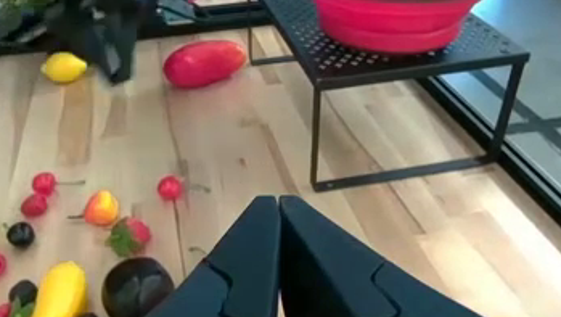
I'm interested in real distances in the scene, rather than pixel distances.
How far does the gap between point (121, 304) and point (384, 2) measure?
324 millimetres

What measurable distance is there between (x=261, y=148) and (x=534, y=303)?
1.026 ft

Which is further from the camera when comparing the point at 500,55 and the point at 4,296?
the point at 500,55

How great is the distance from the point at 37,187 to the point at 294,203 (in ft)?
1.64

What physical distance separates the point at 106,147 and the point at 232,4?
43.2cm

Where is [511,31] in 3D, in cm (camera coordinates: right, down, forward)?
(119.4, -66.2, 279.3)

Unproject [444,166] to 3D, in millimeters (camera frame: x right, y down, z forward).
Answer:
(179, 8, 595)

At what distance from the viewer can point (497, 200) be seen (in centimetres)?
54.9

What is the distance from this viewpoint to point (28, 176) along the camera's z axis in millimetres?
566

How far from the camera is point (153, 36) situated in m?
0.87

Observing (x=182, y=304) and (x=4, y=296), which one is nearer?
(x=182, y=304)

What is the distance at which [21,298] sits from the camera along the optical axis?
0.41 meters

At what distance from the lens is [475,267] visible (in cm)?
47.8

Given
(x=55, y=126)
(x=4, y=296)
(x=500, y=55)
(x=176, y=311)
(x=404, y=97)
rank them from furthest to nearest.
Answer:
(x=404, y=97)
(x=55, y=126)
(x=500, y=55)
(x=4, y=296)
(x=176, y=311)

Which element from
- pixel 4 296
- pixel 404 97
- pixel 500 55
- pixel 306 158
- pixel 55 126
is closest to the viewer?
pixel 4 296

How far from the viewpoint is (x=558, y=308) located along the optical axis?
1.464ft

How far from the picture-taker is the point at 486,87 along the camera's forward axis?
0.73 metres

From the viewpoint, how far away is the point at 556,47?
8.698 feet

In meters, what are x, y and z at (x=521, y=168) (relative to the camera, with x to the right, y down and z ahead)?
(0.251, 0.009, 0.572)

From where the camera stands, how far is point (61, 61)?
72.2cm

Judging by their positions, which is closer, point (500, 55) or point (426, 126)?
point (500, 55)

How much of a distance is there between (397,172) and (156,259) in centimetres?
28.3

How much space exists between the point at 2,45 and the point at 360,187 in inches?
24.45
